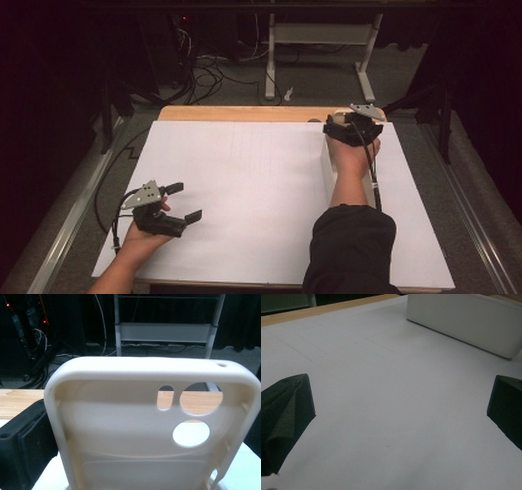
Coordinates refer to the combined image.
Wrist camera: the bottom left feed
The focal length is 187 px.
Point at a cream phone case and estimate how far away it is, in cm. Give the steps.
Location: (152, 423)
Endpoints: (52, 428), (249, 428)
Span in pixels = 249 - 52 = 197 px
Physical span: about 7.7 cm
Depth = focal length * physical span / span in pixels = 187 * 7.7 / 197 = 7.3 cm
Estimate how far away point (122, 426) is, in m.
0.079
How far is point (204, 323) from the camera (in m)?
1.597
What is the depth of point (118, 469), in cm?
9.3
